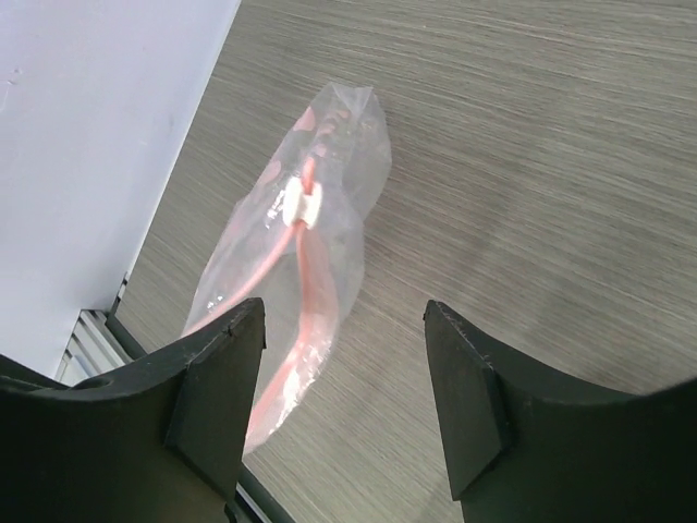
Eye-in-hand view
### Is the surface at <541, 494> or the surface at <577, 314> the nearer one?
The surface at <541, 494>.

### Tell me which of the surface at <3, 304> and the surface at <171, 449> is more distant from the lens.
The surface at <3, 304>.

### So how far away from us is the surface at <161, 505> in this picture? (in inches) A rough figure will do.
~3 inches.

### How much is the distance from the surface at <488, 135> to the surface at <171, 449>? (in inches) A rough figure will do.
~14 inches.

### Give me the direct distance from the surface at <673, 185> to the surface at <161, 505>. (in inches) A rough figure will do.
~13 inches.

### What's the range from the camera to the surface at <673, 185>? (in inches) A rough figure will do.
~11 inches.

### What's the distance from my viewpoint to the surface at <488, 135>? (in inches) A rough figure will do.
~14 inches.

